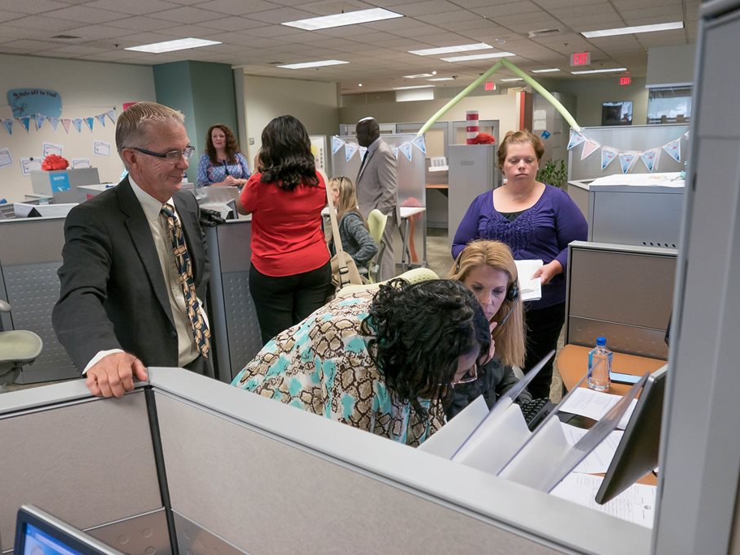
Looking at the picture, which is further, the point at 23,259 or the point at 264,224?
the point at 23,259

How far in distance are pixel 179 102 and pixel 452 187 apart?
430 centimetres

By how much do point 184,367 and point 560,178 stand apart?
34.1ft

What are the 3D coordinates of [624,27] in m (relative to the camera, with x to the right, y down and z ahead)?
(3.13, -3.07, 7.14)

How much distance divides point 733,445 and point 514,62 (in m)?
10.9

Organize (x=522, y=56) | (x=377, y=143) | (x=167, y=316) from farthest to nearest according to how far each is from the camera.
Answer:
(x=522, y=56), (x=377, y=143), (x=167, y=316)

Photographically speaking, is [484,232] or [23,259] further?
[23,259]

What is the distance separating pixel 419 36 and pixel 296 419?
700 cm

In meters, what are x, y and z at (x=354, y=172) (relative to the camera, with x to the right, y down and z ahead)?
(-0.17, -1.15, 6.33)

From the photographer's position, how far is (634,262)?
201 centimetres

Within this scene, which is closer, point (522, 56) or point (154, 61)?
point (154, 61)

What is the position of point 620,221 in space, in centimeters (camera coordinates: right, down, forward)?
(102, -23, 237)

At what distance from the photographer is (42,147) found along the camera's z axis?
7.36 m

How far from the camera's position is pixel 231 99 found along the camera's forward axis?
8.84m

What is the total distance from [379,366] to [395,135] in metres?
5.40

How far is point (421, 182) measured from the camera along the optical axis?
6.24 m

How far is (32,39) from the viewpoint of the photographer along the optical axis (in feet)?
19.6

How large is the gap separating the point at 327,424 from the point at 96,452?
38 centimetres

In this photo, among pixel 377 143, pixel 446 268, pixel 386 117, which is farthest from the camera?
pixel 386 117

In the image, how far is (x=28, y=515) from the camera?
697 millimetres

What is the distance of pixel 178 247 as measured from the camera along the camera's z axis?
5.49 feet

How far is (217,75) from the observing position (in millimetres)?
8575

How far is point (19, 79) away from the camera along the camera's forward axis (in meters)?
7.01
